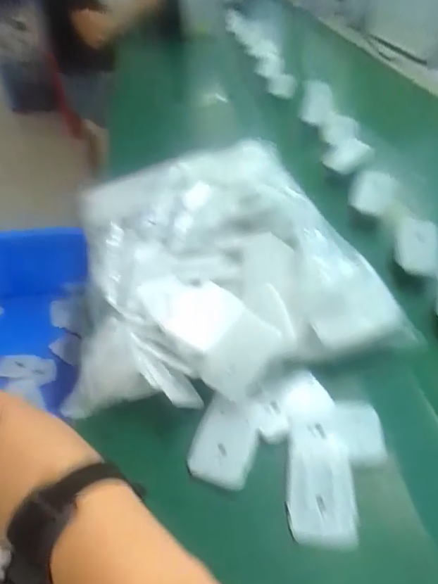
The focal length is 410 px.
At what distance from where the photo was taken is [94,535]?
0.22 meters

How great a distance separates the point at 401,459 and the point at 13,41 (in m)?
1.73

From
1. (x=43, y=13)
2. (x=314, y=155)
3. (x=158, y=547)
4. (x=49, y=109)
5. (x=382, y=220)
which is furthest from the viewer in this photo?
(x=49, y=109)

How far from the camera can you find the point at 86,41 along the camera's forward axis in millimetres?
1113

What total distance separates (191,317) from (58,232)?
443 mm

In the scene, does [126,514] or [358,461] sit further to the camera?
[358,461]

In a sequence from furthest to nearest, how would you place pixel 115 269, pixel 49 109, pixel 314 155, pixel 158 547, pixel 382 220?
pixel 49 109, pixel 314 155, pixel 382 220, pixel 115 269, pixel 158 547

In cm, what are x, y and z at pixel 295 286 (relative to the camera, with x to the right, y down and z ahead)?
(6.6, -0.5, 35.6)

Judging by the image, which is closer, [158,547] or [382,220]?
[158,547]

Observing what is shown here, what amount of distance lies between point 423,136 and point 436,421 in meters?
0.93

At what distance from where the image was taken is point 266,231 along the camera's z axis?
43.6 centimetres

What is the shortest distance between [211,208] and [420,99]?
2.613 ft

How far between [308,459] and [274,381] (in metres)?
0.07

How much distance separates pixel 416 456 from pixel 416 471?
1.1cm

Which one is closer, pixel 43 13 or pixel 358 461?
pixel 358 461

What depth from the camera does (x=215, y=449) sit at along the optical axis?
31.5 cm

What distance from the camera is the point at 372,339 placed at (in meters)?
0.36

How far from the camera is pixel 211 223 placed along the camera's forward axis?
0.42m

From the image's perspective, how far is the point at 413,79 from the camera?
3.020 ft

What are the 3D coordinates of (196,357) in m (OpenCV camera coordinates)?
(-0.019, 0.055, 0.347)

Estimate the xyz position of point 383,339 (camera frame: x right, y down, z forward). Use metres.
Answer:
(0.144, 0.042, 0.360)

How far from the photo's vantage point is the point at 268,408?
13.17 inches

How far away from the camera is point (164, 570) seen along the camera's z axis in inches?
8.14
